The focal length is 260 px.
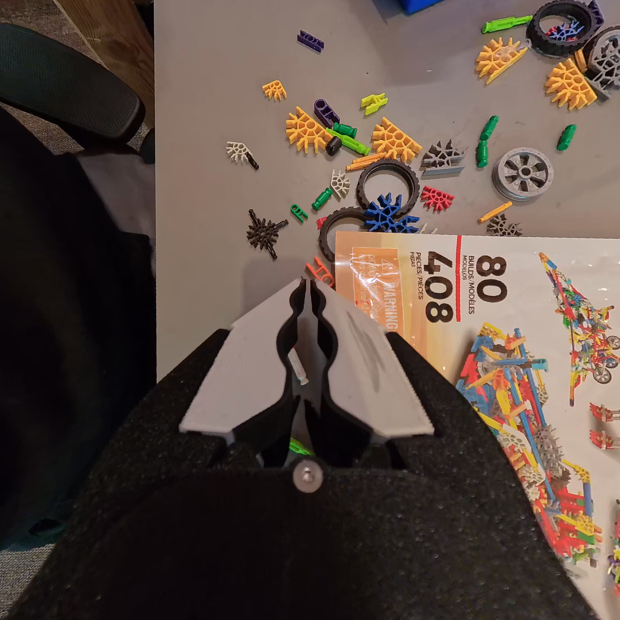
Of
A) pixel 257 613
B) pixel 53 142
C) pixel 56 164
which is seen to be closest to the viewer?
pixel 257 613

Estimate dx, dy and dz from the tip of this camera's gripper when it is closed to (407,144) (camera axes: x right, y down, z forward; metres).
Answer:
(0.073, -0.110, 0.044)

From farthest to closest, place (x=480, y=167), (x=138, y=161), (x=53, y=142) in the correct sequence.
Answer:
(x=53, y=142), (x=138, y=161), (x=480, y=167)

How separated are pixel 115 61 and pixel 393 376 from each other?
2.844 feet

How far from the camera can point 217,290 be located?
0.188m

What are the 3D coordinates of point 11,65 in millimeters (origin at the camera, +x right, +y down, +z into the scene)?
(-354, -291, 309)

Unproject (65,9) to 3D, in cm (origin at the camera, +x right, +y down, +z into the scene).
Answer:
(-44.6, -54.8, 47.5)

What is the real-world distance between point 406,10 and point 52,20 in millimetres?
1843

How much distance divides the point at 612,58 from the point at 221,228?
1.039ft

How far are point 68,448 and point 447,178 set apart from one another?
13.60 inches

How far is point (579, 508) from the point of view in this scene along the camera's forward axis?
0.156m

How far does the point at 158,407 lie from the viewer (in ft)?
0.225

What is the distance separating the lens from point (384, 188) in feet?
0.637

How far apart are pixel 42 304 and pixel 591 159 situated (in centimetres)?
41.1

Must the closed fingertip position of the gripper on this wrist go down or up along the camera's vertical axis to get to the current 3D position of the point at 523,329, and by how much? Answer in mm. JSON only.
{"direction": "down", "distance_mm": 28}

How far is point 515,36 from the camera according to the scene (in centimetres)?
20.6

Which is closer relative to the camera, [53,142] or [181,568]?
[181,568]

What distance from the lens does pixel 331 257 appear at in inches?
7.18

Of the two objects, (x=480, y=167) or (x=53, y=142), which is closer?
(x=480, y=167)

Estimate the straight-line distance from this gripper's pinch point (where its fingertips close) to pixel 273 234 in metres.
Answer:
0.061

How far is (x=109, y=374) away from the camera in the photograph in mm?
224

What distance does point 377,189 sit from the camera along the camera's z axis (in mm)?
194

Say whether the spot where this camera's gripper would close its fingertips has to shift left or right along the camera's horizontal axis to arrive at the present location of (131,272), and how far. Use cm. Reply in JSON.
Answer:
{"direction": "left", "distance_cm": 18.7}

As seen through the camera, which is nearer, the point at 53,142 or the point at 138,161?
the point at 138,161

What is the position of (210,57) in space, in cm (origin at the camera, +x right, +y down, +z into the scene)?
(-8.1, -20.7, 21.3)

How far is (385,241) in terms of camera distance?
0.176 metres

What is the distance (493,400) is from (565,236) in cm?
12.8
